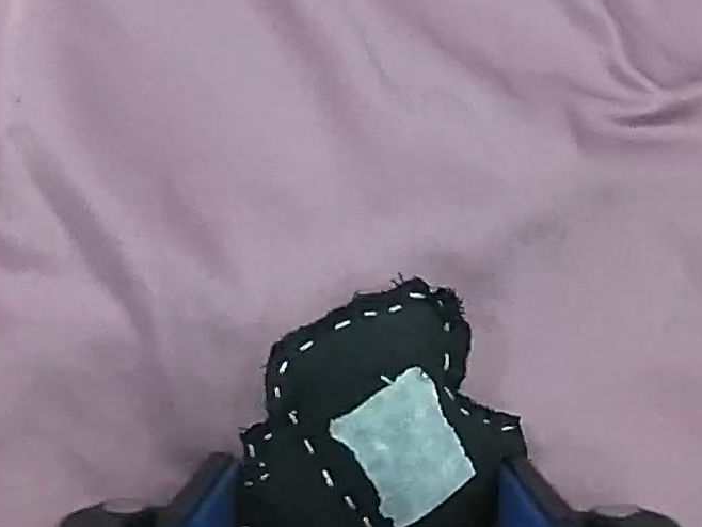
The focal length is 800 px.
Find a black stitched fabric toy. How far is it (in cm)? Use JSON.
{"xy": [369, 425], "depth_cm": 13.6}
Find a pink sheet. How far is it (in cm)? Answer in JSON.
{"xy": [272, 2], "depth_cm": 18.9}
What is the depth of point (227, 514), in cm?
12.8
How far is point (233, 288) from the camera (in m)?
0.165
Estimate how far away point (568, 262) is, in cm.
17.8
